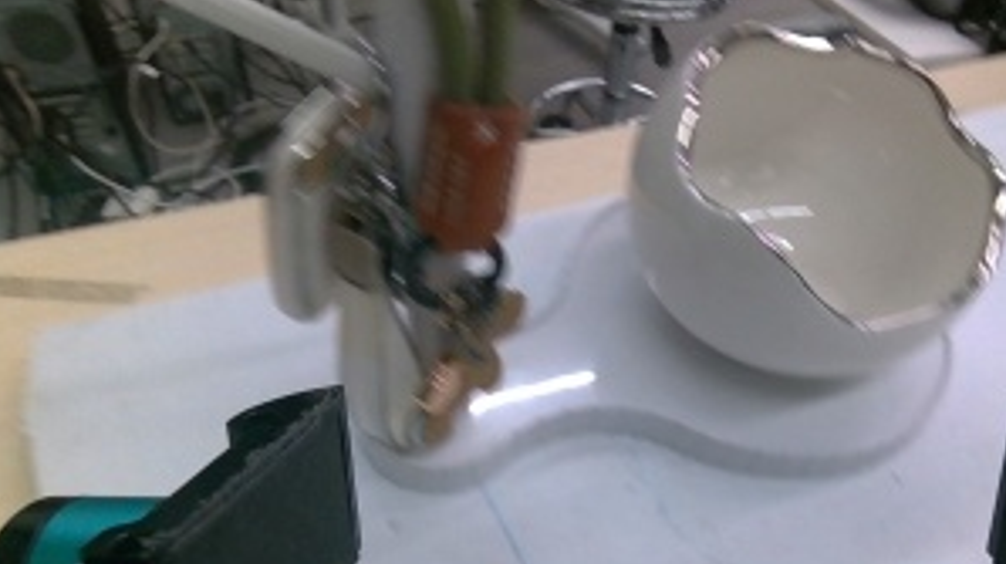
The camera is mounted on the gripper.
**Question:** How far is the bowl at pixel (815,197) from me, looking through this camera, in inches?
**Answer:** About 12.4 in.

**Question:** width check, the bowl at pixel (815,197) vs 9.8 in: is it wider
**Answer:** no

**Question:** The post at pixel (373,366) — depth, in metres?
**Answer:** Roughly 0.214 m.

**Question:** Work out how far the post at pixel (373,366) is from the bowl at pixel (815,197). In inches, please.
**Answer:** I'd say 7.9 in.

